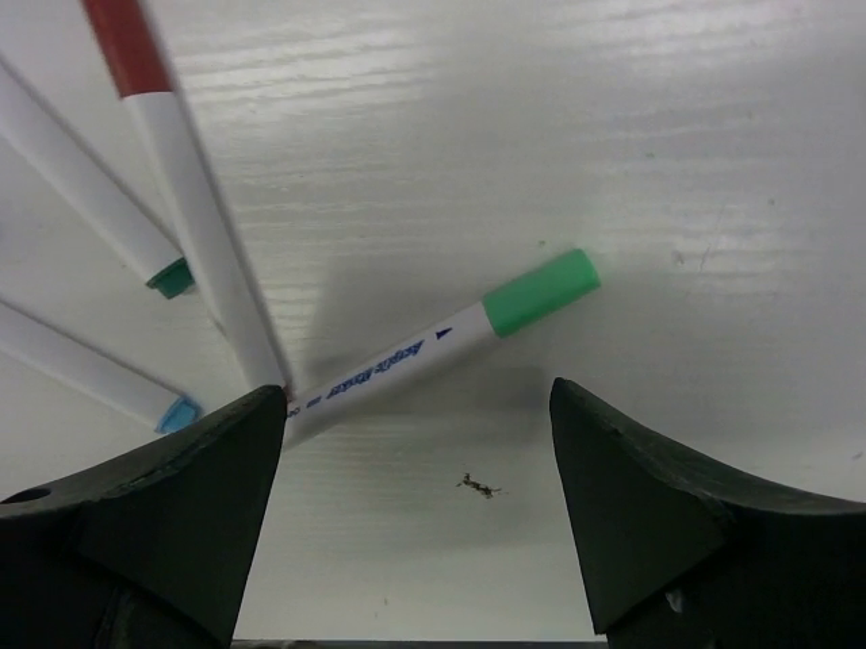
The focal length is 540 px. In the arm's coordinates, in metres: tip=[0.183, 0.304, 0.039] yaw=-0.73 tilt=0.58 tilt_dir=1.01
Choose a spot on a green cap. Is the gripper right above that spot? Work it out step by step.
Green cap: at (566, 277)
Spot straight below the gripper: (422, 381)
Offset right in the image: about 0.040 m
Offset up in the image: about 0.033 m
Image right, in the arm's axes = (cos(yaw), sin(yaw)) = (cos(-0.73), sin(-0.73)) = (0.745, -0.667)
Image up, in the arm's axes = (-sin(yaw), cos(yaw)) = (0.667, 0.745)
Move = offset right * image right + offset up * image up = 0.040 * (0.745, -0.667) + 0.033 * (0.667, 0.745) = (0.052, -0.002) m
Target = tip + move = (0.183, 0.304) + (0.052, -0.002) = (0.235, 0.302) m
Distance to move = sqrt(0.052^2 + (-0.002)^2) = 0.052 m
Lined up (within 0.02 m)? 0.052 >= 0.02, so no
